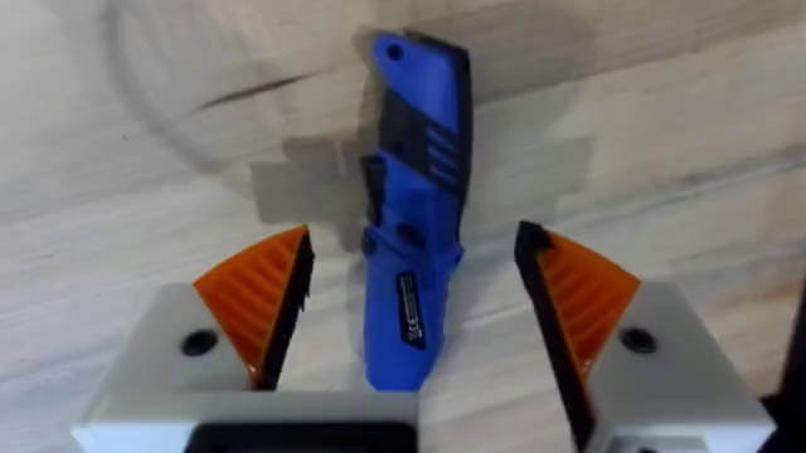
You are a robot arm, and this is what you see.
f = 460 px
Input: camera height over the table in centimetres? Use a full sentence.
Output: The lens's height over the table is 23.2 centimeters.
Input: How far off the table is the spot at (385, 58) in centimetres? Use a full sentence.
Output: The spot at (385, 58) is 3.0 centimeters above the table.
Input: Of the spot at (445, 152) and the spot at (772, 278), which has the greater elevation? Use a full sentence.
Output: The one that's higher is the spot at (445, 152).
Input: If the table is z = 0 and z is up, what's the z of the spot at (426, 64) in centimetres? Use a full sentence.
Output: Measured up from the table, the spot at (426, 64) is at 3.4 centimeters.
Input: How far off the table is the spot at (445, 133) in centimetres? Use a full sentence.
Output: Measured up from the table, the spot at (445, 133) is at 3.6 centimeters.
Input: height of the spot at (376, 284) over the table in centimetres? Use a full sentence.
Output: Measured up from the table, the spot at (376, 284) is at 3.5 centimeters.
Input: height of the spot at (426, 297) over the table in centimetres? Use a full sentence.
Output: The spot at (426, 297) is 4.0 centimeters above the table.
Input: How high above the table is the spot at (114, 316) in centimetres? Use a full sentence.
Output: Relative to the table, the height of the spot at (114, 316) is 0.0 centimeters.
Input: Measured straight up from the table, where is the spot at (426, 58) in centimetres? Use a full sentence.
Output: Relative to the table, the height of the spot at (426, 58) is 3.4 centimeters.
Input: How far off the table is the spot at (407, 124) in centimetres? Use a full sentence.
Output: The spot at (407, 124) is 3.3 centimeters above the table.
